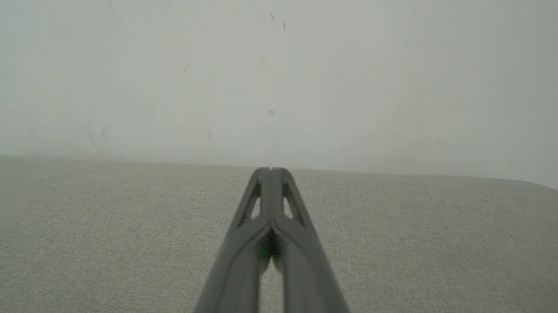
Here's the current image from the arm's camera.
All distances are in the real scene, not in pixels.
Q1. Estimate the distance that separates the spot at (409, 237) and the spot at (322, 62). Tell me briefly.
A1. Approximately 33.1 centimetres.

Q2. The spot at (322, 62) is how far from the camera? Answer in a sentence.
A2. That's 54.1 centimetres.

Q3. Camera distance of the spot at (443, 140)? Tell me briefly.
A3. Depth: 57.0 centimetres.

